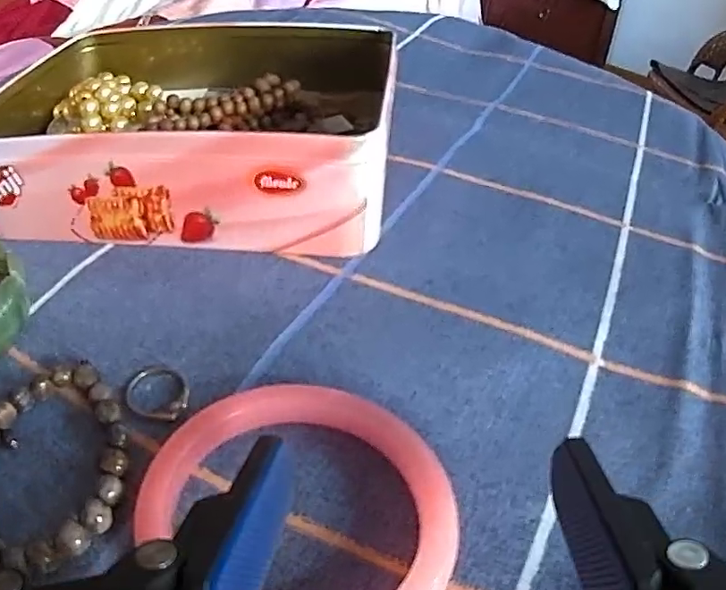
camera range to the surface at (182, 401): 147 millimetres
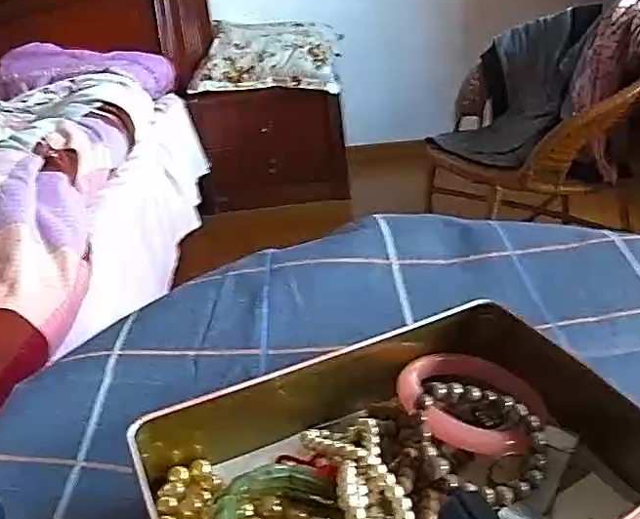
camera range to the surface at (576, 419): 264 millimetres
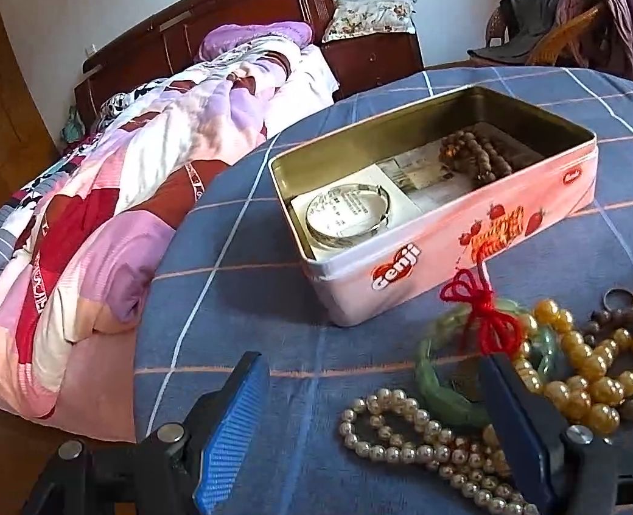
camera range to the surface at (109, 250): 499 millimetres
